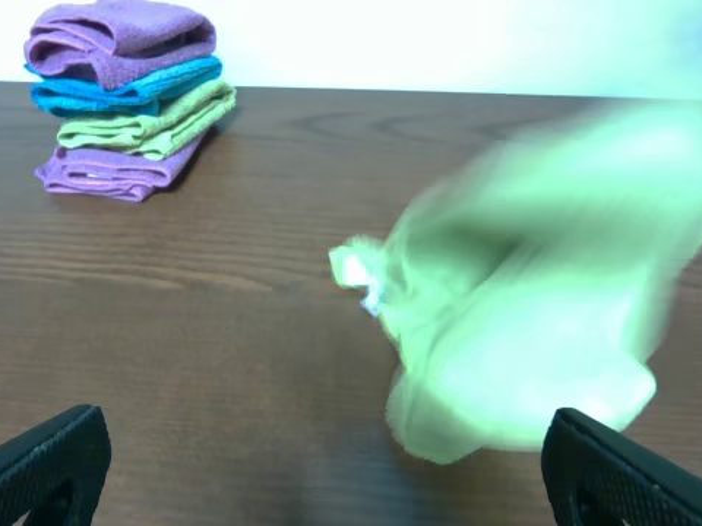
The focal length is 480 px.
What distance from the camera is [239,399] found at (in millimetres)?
261

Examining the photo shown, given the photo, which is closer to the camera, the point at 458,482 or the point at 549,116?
the point at 458,482

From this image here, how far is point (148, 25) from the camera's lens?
14.92 inches

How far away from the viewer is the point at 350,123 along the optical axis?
52.1cm

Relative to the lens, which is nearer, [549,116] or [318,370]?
[318,370]

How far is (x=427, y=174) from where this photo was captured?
17.66 inches

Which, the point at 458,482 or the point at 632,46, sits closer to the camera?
the point at 458,482

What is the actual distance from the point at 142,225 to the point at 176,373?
152 millimetres

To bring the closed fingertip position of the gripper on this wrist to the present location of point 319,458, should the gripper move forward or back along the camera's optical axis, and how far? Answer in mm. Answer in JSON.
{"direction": "forward", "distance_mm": 145}

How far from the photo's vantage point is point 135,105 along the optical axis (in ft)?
1.269

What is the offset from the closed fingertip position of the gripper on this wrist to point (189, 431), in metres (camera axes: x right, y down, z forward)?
(-0.079, 0.055, 0.150)

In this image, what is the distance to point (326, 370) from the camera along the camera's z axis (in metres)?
0.279

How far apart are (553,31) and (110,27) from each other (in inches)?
19.16

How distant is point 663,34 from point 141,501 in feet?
2.294

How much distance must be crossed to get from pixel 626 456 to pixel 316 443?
0.628 ft

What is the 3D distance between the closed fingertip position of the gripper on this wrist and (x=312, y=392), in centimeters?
17.8

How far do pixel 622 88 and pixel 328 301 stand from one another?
523 mm

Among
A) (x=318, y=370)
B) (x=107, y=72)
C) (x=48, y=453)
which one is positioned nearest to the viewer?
(x=48, y=453)

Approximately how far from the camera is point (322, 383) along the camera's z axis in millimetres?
272

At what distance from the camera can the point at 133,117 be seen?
389 millimetres

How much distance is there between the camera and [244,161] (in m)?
0.453

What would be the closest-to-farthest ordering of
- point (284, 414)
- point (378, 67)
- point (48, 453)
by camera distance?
point (48, 453) → point (284, 414) → point (378, 67)

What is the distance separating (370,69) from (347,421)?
1.555 feet

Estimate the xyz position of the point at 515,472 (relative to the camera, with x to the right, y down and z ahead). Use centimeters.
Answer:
(8.2, 10.5, 24.1)

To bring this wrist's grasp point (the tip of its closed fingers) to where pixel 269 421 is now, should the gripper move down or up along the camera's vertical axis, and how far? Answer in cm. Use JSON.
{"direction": "down", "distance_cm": 5.1}

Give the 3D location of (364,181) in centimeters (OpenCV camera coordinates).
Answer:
(1.2, -7.4, 43.5)

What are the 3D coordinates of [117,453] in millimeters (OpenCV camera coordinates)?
(-119, 97, 233)
